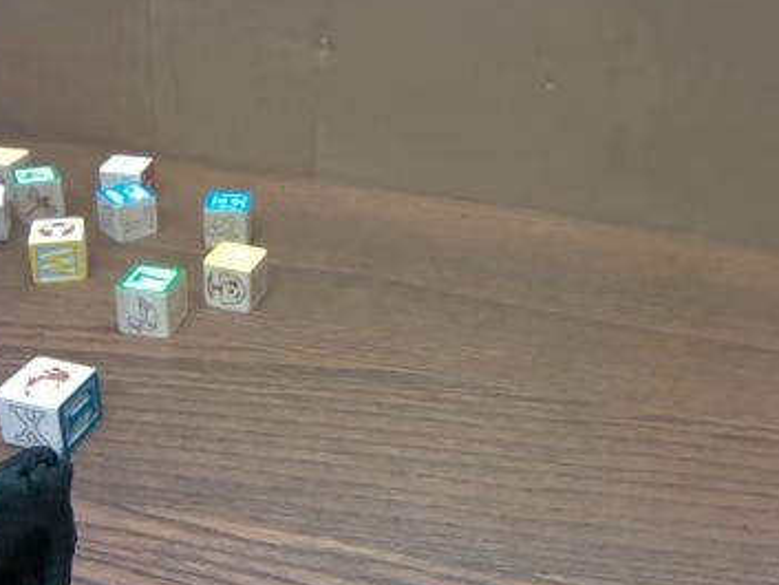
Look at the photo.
left/right shift for the cream cube seen at <232, 272>: left 5.4 inches
